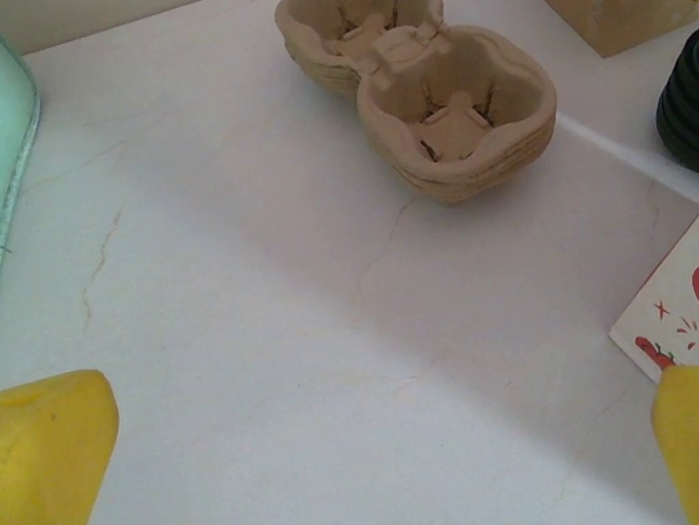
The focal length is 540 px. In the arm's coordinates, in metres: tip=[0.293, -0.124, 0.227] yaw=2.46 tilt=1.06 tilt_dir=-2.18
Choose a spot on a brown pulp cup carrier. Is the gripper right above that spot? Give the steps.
Brown pulp cup carrier: at (456, 106)
Spot straight below the gripper: (433, 508)
Gap right in the image ≈ 0.031 m
Gap up in the image ≈ 0.233 m
Image right, in the arm's axes = (cos(yaw), sin(yaw)) = (cos(2.46), sin(2.46)) = (-0.777, 0.630)
Image up, in the arm's axes = (-sin(yaw), cos(yaw)) = (-0.630, -0.777)
Move = gap right · image right + gap up · image up = 0.031 · (-0.777, 0.630) + 0.233 · (-0.630, -0.777) = (-0.171, -0.162) m
Goal = tip + move = (0.293, -0.124) + (-0.171, -0.162) = (0.122, -0.286) m
Distance to move = √((-0.171)² + (-0.162)²) = 0.236 m
Lined up (within 0.02 m)? 0.236 ≥ 0.02, so no
